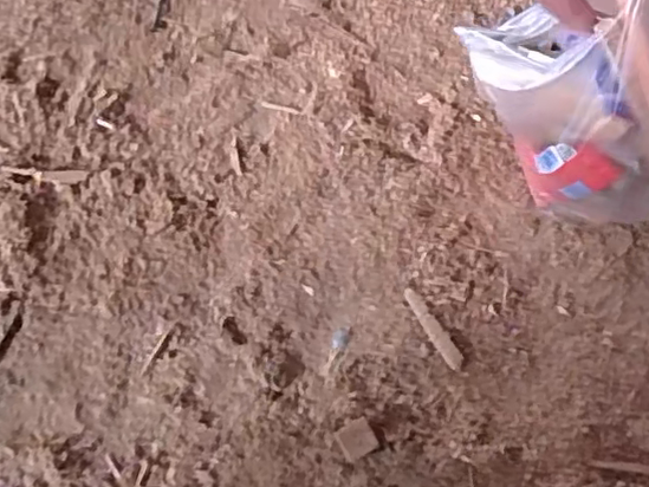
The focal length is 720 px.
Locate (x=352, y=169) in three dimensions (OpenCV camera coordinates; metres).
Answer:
(0.026, -0.060, 0.594)

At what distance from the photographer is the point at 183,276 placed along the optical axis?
57.9cm

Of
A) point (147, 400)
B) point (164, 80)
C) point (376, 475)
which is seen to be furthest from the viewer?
point (164, 80)

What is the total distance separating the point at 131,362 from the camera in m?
0.569

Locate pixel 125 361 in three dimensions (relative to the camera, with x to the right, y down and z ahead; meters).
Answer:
(-0.135, 0.084, 0.570)

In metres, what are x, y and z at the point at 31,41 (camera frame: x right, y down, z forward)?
(-0.239, -0.172, 0.685)

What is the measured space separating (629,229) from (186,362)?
34.3cm

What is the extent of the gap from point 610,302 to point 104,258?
381mm

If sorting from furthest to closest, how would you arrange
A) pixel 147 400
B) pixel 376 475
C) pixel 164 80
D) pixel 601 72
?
pixel 164 80 > pixel 147 400 > pixel 376 475 > pixel 601 72

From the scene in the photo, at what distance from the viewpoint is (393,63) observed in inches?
24.73

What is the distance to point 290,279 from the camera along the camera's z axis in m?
0.564

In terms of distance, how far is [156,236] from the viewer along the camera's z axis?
596 mm

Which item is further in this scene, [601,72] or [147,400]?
[147,400]

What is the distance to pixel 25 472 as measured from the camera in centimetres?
55.1

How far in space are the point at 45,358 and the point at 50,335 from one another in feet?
0.055

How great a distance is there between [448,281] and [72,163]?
0.314m

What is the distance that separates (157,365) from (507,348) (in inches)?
9.91

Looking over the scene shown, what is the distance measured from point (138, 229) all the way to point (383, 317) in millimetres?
201

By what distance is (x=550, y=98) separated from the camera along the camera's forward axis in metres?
0.429

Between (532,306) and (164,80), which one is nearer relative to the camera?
(532,306)

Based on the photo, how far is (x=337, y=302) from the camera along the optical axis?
557 millimetres

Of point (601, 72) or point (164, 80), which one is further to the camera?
point (164, 80)

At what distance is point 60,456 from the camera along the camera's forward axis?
1.800 feet
